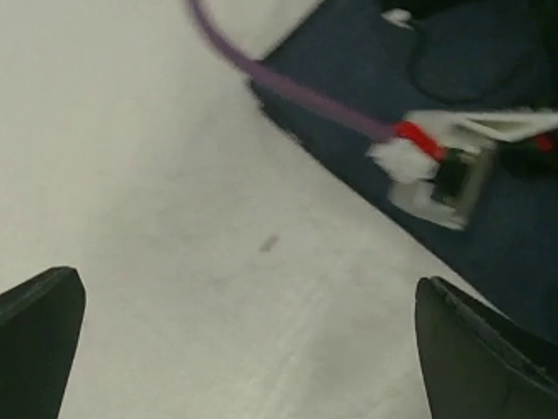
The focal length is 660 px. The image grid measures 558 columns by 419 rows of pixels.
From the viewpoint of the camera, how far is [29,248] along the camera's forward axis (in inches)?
15.43

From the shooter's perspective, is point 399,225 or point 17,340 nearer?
point 17,340

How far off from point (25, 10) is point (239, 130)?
0.17 meters

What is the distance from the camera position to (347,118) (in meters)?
0.36

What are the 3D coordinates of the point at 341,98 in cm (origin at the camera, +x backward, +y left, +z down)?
(-36.9, -3.5, -6.2)

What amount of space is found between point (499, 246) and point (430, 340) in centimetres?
21.4

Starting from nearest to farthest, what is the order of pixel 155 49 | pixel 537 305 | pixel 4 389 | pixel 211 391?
pixel 4 389
pixel 537 305
pixel 211 391
pixel 155 49

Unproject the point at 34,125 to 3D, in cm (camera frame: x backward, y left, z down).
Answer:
(-40.5, 15.3, -5.2)

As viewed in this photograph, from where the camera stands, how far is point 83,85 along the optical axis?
40.3cm

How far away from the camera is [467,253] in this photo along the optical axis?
34.1 centimetres

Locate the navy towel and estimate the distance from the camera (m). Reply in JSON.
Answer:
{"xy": [520, 240], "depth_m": 0.338}

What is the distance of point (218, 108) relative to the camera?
385 millimetres

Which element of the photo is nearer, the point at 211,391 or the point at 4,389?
the point at 4,389

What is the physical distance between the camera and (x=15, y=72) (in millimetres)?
413

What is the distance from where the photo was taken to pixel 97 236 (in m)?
0.39

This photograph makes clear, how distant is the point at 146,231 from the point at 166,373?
3.21 inches

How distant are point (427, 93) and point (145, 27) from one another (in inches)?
6.93

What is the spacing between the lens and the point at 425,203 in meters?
0.27
